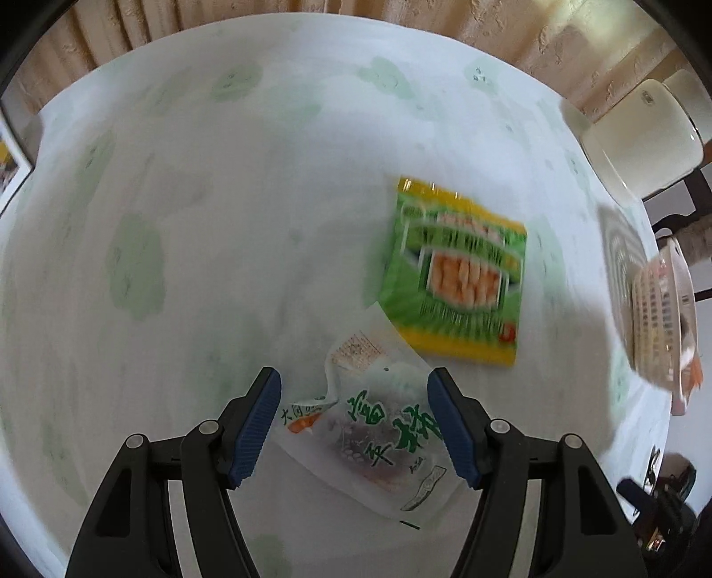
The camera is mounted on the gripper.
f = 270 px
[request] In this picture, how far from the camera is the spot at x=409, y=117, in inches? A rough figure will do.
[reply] 7
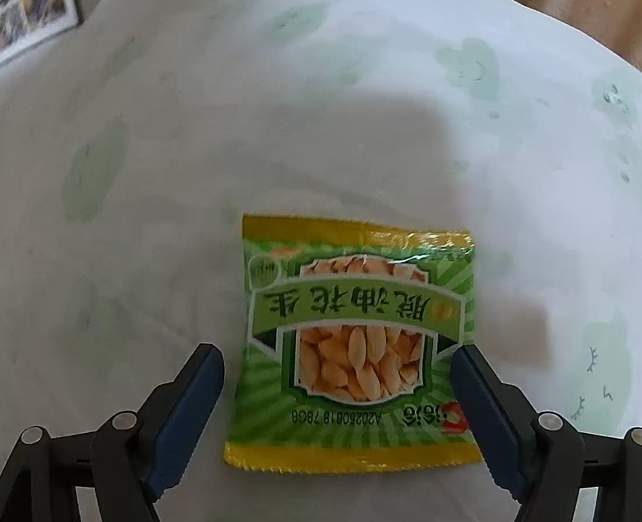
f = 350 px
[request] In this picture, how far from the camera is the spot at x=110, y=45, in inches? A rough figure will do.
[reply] 9
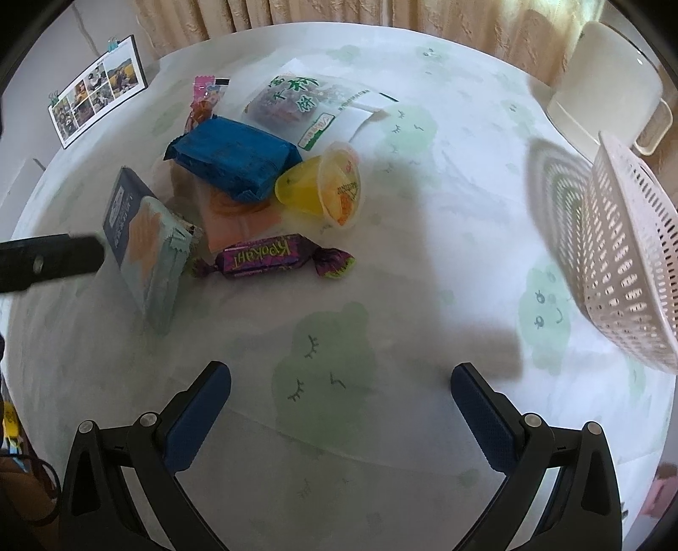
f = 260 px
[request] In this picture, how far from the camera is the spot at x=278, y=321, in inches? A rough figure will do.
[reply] 5
